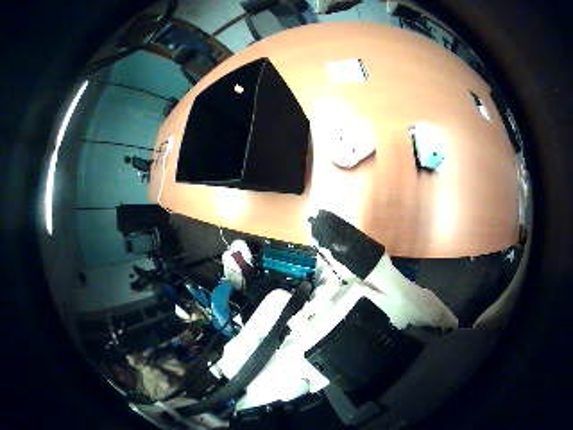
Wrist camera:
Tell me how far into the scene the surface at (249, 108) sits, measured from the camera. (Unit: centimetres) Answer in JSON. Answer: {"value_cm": 38.2}
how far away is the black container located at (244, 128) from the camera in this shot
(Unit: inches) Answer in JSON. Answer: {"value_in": 19.9}
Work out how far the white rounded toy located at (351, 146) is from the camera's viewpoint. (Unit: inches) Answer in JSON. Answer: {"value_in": 11.5}
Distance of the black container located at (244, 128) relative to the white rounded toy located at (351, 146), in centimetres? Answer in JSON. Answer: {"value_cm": 44.5}
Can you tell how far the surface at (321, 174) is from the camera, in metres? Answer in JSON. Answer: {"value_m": 0.416}
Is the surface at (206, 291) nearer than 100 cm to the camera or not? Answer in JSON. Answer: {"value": true}
